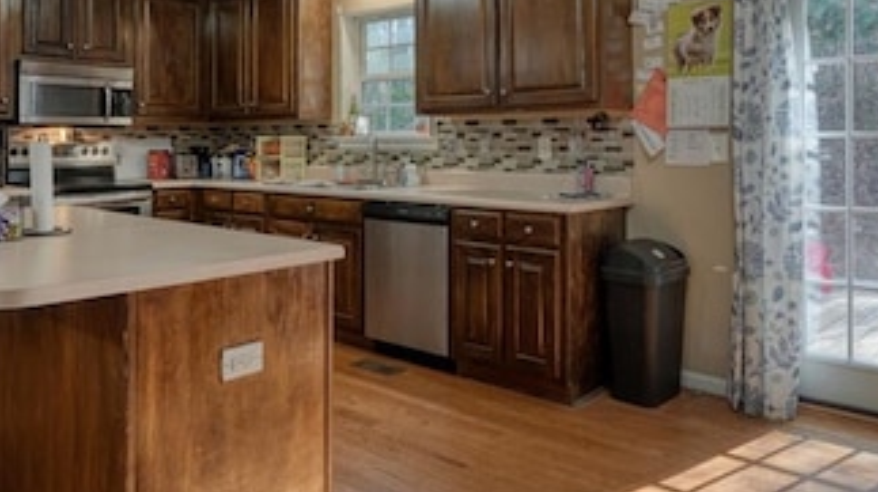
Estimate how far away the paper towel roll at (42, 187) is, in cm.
240.0
